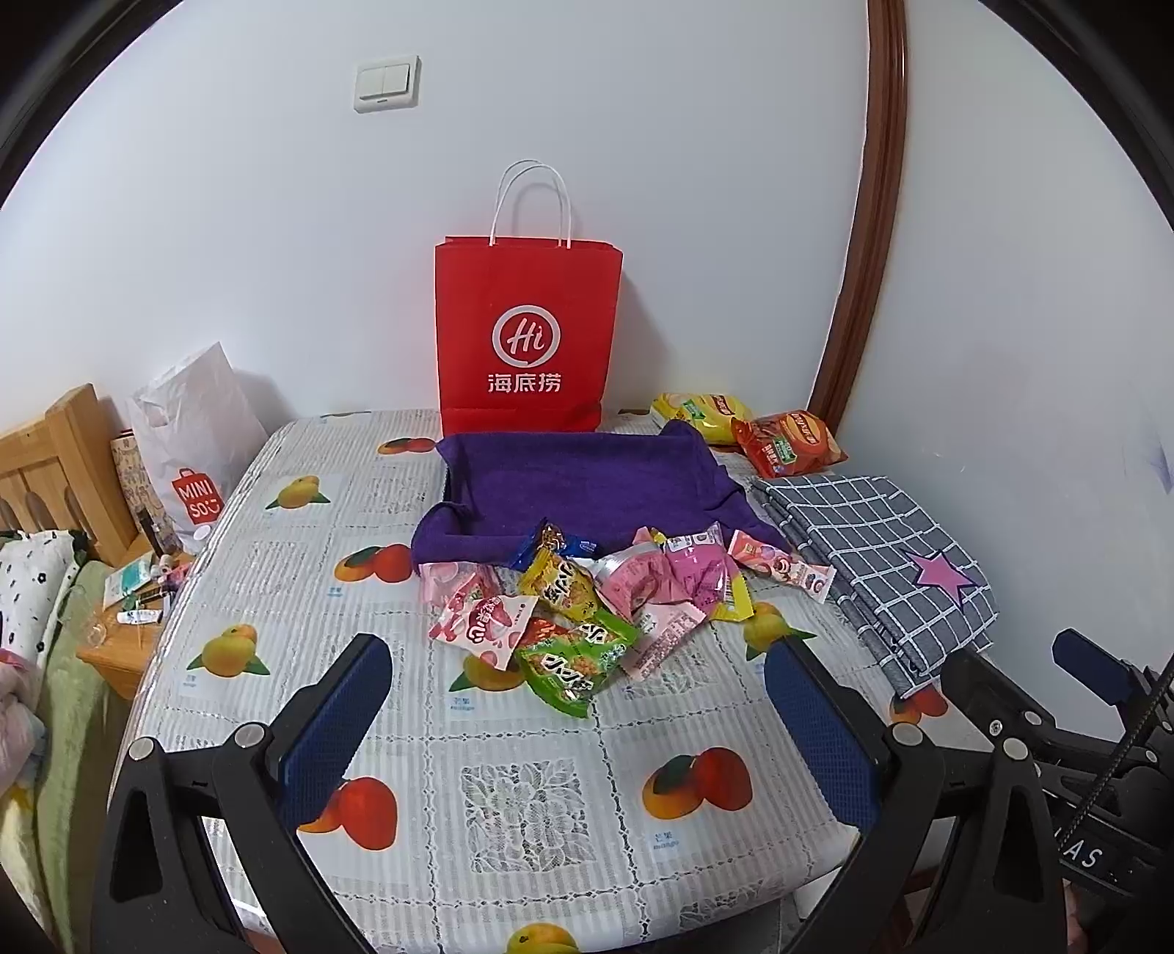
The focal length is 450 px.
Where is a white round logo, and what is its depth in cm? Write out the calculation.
Location: (523, 343)
Edge pixels: (491, 336), (560, 336)
Apparent size = 560 - 491 = 69 px
Real size ≈ 8.6 cm
Distance from the camera = focal length × real size / apparent size = 450 × 8.6 / 69 = 56.1 cm
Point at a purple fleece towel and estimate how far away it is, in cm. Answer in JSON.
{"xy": [601, 488], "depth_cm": 54.4}
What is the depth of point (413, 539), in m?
0.404
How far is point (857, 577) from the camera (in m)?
0.407
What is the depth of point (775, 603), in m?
0.415
